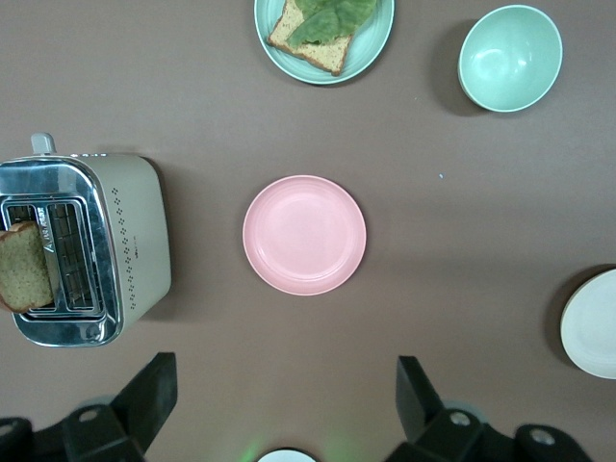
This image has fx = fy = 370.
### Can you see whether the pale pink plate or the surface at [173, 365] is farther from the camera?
the pale pink plate

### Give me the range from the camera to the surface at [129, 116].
0.597 m

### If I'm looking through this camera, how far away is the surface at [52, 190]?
0.445 m

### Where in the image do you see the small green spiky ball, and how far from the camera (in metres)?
small green spiky ball not found

